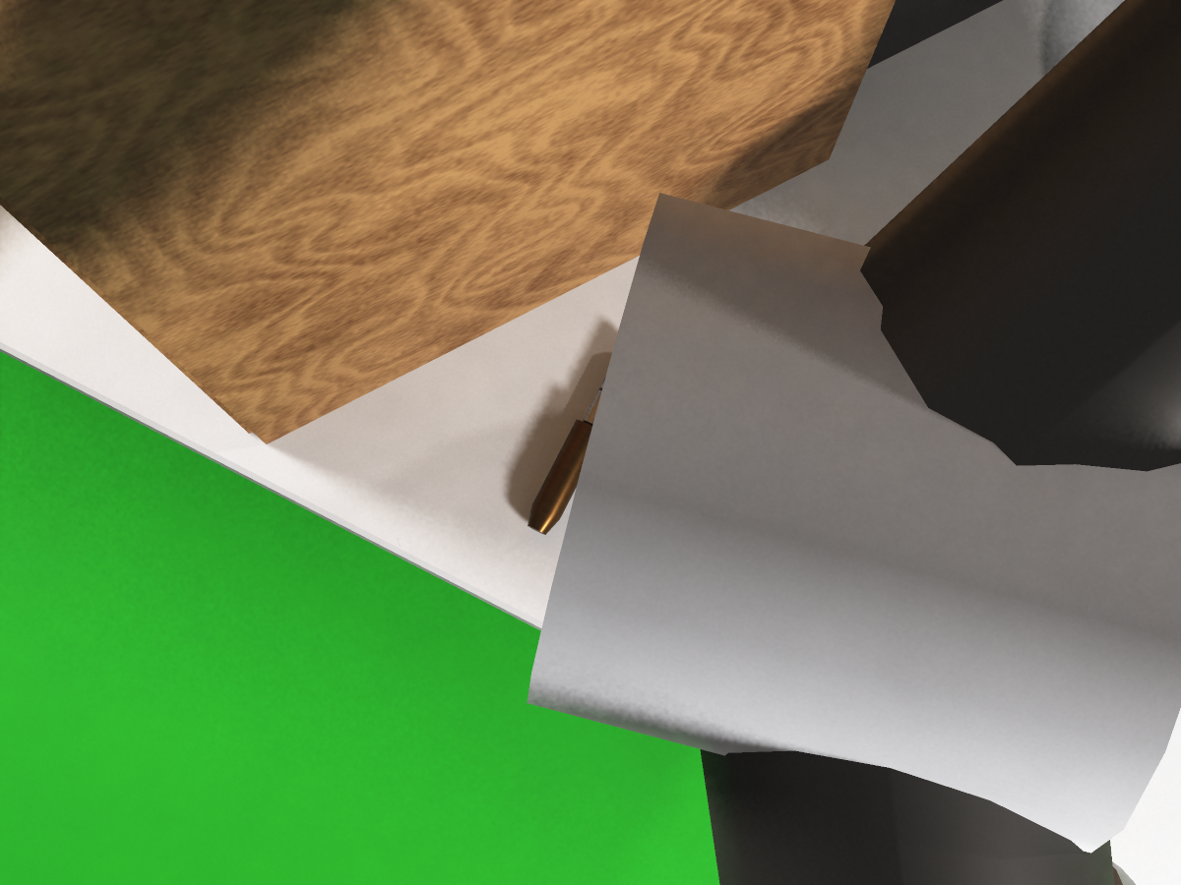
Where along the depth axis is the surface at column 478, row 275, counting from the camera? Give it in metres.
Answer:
around 0.73 metres
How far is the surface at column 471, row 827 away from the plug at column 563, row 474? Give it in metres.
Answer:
around 0.66 metres
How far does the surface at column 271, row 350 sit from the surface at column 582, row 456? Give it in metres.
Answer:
around 0.16 metres
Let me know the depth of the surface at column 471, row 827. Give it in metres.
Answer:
around 1.43 metres
